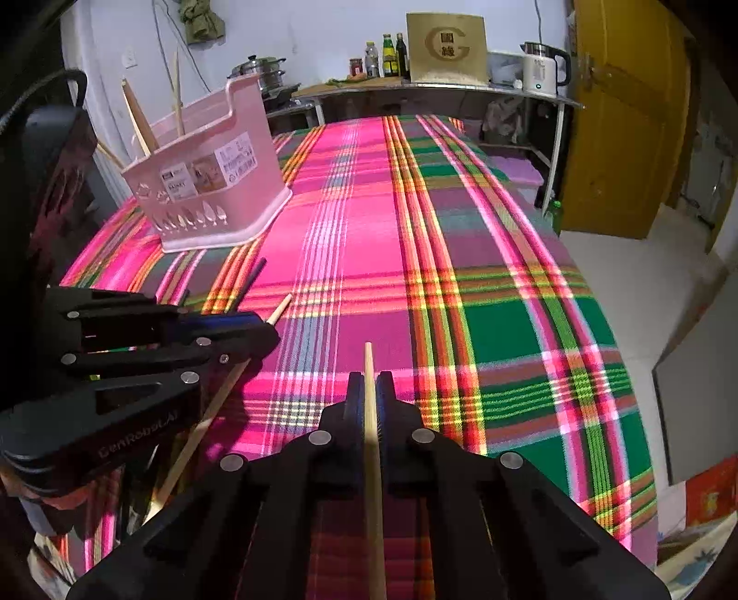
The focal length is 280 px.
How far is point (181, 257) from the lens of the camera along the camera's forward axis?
234 mm

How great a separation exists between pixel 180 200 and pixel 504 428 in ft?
0.94

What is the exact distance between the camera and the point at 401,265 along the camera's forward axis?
0.18m

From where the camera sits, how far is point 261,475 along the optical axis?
0.211 feet

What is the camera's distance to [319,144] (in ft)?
1.28

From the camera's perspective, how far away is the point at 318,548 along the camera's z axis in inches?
3.32

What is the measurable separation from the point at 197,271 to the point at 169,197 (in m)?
0.08

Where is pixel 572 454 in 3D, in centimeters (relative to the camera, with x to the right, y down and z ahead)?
(9.2, 6.5, 9.0)

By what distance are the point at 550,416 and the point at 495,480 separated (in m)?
0.07

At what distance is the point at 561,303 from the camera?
0.462 ft

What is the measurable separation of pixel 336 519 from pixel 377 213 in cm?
20.8

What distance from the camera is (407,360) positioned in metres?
0.14

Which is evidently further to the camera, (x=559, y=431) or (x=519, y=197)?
(x=519, y=197)

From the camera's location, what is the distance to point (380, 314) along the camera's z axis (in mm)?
156

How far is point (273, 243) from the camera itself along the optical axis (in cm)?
21.6

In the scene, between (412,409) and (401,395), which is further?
(401,395)

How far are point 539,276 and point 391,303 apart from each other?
9.7 centimetres

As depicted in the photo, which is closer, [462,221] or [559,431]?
[559,431]

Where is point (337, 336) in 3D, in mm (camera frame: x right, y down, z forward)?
(-16, 14, 151)

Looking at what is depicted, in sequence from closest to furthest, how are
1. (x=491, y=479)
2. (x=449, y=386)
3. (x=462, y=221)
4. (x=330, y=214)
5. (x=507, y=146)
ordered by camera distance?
(x=491, y=479), (x=449, y=386), (x=462, y=221), (x=330, y=214), (x=507, y=146)

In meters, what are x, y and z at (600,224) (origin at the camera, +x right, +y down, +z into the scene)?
(1.293, -0.474, 1.124)

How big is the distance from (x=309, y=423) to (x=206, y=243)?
7.97 inches

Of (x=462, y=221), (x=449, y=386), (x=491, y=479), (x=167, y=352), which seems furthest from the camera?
(x=462, y=221)
